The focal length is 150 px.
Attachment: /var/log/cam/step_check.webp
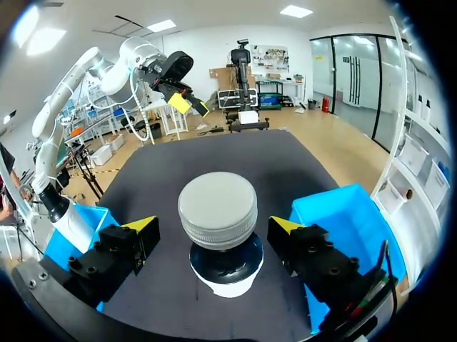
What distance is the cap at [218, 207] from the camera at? 6.9 cm.
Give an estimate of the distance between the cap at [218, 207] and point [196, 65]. 420.1 cm.
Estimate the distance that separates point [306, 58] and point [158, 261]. 517.7 cm.
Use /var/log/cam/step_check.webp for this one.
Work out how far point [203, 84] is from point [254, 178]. 390.4 cm.
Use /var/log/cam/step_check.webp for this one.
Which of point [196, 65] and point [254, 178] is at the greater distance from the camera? Point [196, 65].
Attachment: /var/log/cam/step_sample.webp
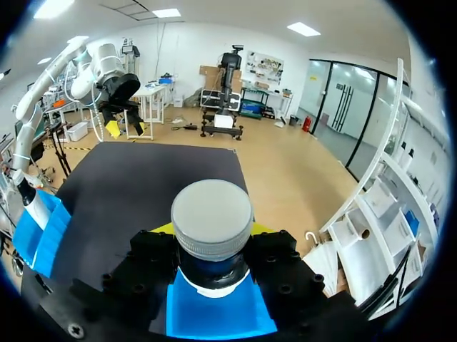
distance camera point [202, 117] 278.8 cm.
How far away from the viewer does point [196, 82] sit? 351.0 cm.
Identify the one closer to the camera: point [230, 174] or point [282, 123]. Point [230, 174].
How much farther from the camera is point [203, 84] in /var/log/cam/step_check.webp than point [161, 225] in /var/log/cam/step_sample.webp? 321.3 cm.
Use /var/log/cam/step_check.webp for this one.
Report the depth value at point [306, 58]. 306.4 cm.
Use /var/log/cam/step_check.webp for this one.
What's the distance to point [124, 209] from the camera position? 32.3 cm.
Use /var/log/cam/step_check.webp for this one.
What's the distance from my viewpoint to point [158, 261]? 21.4 cm.
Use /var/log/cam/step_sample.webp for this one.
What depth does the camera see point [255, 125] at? 313.6 cm.
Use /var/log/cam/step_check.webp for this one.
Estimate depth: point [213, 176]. 8.5 cm.
